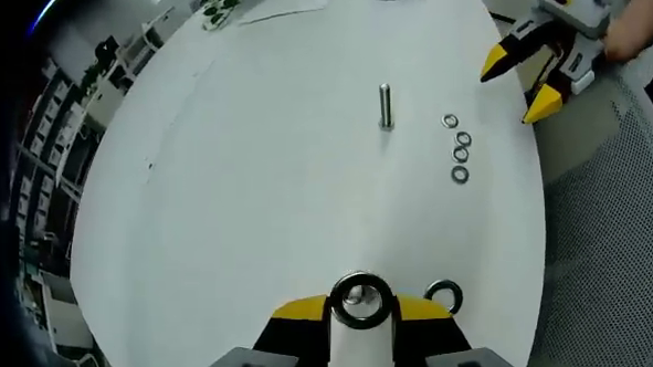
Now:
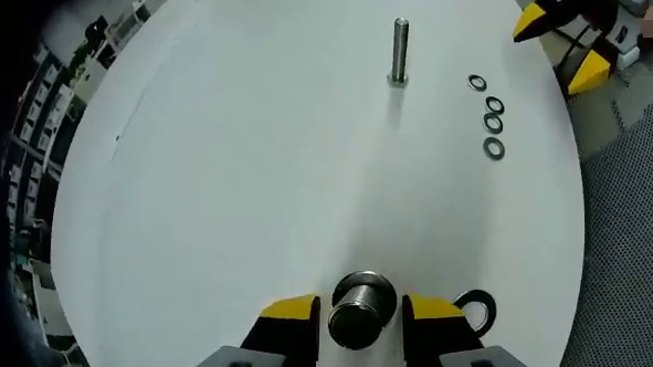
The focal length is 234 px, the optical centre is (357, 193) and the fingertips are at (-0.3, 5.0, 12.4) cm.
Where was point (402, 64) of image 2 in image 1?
[388, 115]
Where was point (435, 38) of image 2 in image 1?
[417, 83]
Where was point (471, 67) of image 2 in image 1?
[445, 108]
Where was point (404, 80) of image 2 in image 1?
[391, 125]
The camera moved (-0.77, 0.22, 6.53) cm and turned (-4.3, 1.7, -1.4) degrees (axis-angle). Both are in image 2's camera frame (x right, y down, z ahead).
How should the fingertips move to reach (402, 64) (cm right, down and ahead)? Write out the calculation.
Same point in image 1: (388, 115)
Lens distortion: too large to triangulate
Estimated depth ≈ 15.9 cm
Right of the camera ≈ 3.5 cm
Down from the camera ≈ -10.0 cm
Offset = (right, down, depth) − fingertips = (3.5, -10.0, 15.9) − (-0.3, 5.0, 12.4) = (3.8, -15.0, 3.5) cm
Would closing now pinch that exact spot? no
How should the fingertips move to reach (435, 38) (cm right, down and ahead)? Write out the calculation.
Same point in image 1: (417, 83)
Lens distortion: too large to triangulate
Estimated depth ≈ 19.5 cm
Right of the camera ≈ 8.2 cm
Down from the camera ≈ -16.2 cm
Offset = (right, down, depth) − fingertips = (8.2, -16.2, 19.5) − (-0.3, 5.0, 12.4) = (8.5, -21.2, 7.1) cm
Would closing now pinch that exact spot? no
